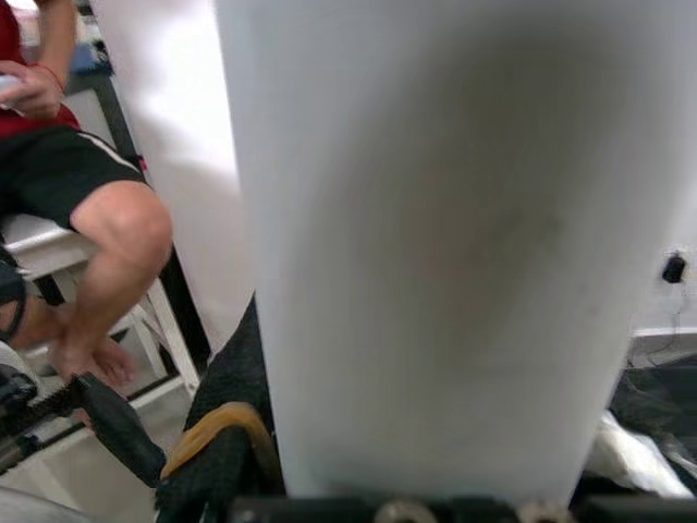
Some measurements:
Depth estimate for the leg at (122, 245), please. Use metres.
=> 0.749
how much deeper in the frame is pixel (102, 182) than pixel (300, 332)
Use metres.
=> 0.713
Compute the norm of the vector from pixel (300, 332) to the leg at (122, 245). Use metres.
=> 0.784
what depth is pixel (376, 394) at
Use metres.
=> 0.061
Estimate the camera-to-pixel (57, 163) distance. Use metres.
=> 0.801
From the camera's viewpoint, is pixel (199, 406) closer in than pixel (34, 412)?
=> yes
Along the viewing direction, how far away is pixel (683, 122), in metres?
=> 0.048
